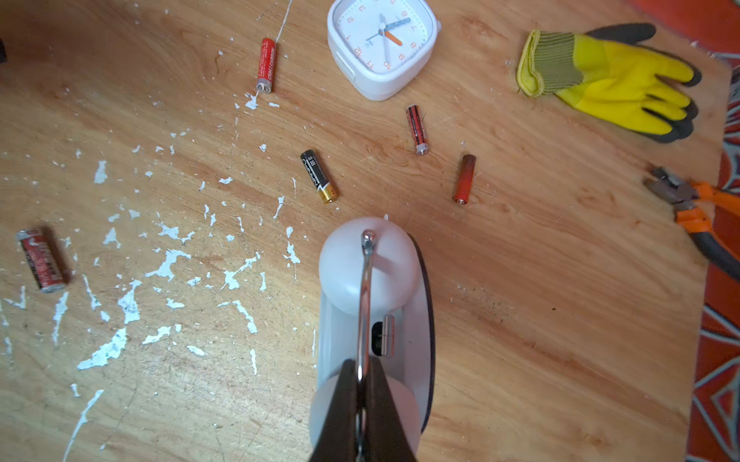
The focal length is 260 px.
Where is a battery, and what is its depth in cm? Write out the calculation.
Position in the image: (319, 176)
Edges: (305, 151), (332, 201)
Size in pixels = √((332 - 305)² + (201 - 151)²) = 57 px
Physical size ≈ 5.0 cm
Depth = focal length × physical size / size in pixels = 260 × 5.0 / 57 = 22.8 cm
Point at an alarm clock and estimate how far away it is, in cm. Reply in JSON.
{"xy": [383, 46], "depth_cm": 25.0}
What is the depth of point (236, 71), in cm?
25.5
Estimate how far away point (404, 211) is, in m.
0.262
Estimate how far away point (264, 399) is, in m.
0.216
